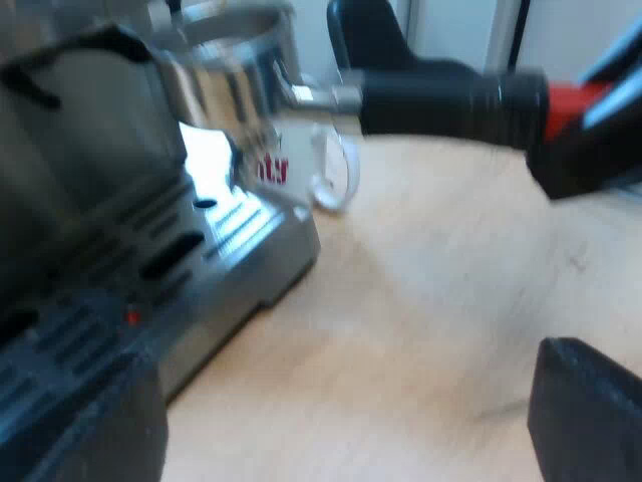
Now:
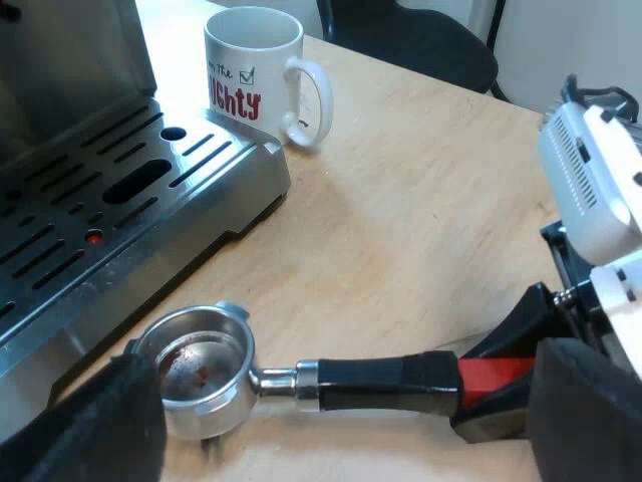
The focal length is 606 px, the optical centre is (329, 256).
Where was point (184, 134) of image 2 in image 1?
[215, 202]
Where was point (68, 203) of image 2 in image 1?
[105, 280]
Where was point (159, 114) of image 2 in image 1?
[191, 183]
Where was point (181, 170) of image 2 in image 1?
[213, 240]
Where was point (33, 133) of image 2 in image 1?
[69, 209]
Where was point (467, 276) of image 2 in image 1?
[504, 339]
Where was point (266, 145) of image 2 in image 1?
[295, 209]
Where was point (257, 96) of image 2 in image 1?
[284, 160]
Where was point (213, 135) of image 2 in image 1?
[244, 202]
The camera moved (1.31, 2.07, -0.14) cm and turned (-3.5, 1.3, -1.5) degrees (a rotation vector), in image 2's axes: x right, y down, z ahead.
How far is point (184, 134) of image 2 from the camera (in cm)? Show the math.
Match in image 1: (215, 202)
Lens distortion: small
Corrected for the turn = (215, 202) rotated by (3.5, -1.3, 1.5) degrees = (202, 161)
Parallax in y = 161 - 134 = 27 px
Pixels from centre = 161 - 256 = -95 px
Depth = (focal length * move down - pixels from centre * move ahead) / parallax = (606 * 2.07 - (-95) * (-0.14)) / 27 = (1254.42 - 13.3) / 27 = 1241.12 / 27 = 46.0 cm
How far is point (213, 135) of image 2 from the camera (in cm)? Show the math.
Match in image 1: (244, 202)
Lens distortion: small
Corrected for the turn = (244, 202) rotated by (3.5, -1.3, 1.5) degrees = (231, 162)
Parallax in y = 162 - 135 = 27 px
Pixels from centre = 162 - 256 = -94 px
Depth = (focal length * move down - pixels from centre * move ahead) / parallax = (606 * 2.07 - (-94) * (-0.14)) / 27 = (1254.42 - 13.16) / 27 = 1241.26 / 27 = 46.0 cm
